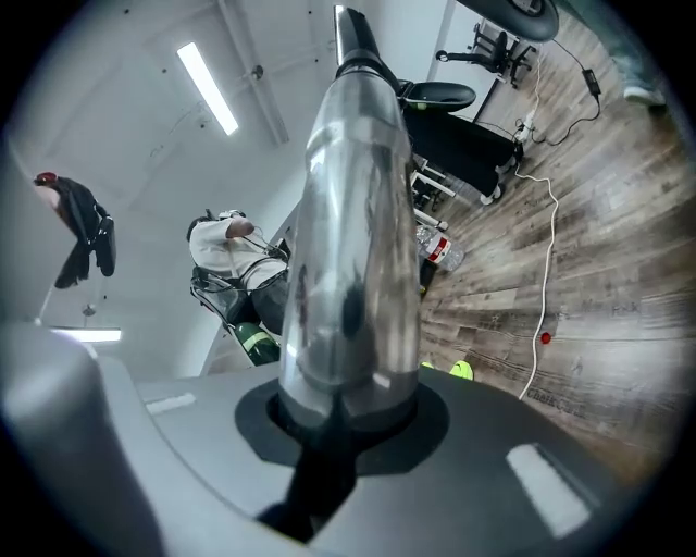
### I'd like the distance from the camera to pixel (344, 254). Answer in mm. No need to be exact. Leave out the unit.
61

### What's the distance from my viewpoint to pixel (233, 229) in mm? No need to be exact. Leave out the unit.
629

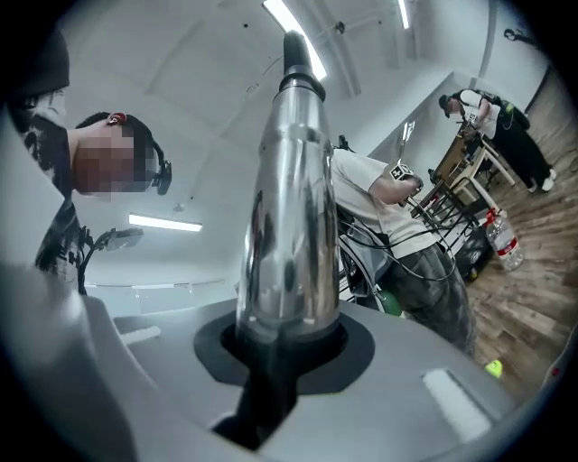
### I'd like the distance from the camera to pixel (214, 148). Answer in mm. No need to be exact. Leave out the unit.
2144

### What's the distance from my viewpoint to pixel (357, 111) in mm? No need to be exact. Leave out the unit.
2186

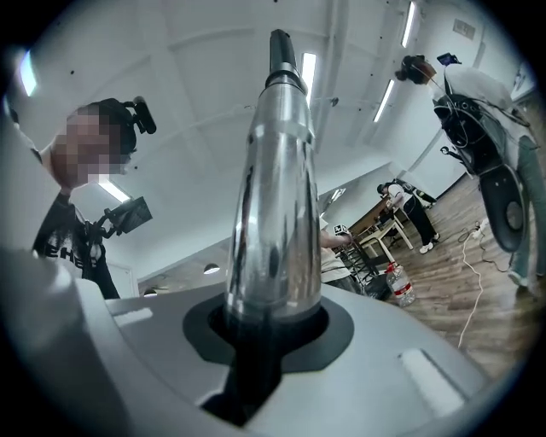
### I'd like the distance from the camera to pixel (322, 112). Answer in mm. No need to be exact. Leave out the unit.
2448

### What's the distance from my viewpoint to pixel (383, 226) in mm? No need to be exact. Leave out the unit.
2272

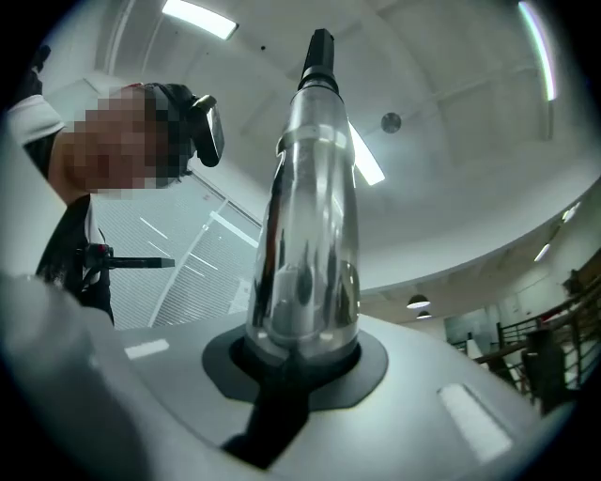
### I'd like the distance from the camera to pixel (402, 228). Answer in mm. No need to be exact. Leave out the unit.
2070

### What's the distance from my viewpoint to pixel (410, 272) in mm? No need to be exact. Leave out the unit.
1677

